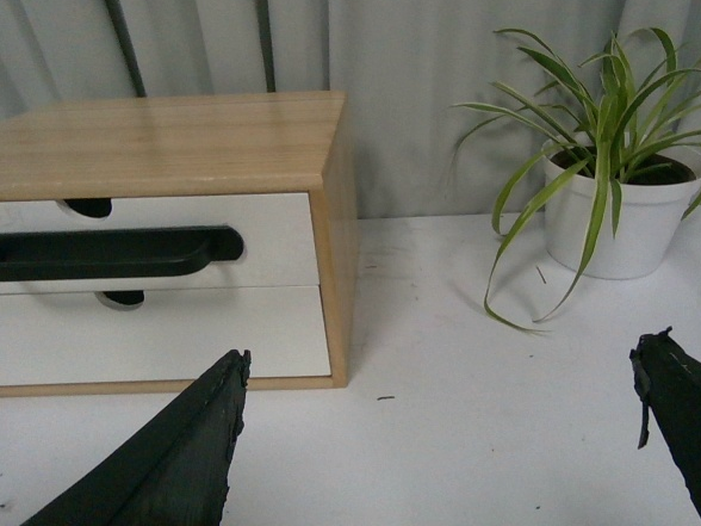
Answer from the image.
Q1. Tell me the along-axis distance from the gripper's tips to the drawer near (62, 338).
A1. The axial distance from the jaws to the drawer near (62, 338) is 231 mm.

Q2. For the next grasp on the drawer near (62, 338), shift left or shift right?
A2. From the hand's current position, the drawer near (62, 338) is to the left.

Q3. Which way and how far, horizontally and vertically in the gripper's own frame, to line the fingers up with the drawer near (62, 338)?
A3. The sideways and vertical offset from the gripper's axis to the drawer near (62, 338) is 282 mm to the left and 200 mm down.

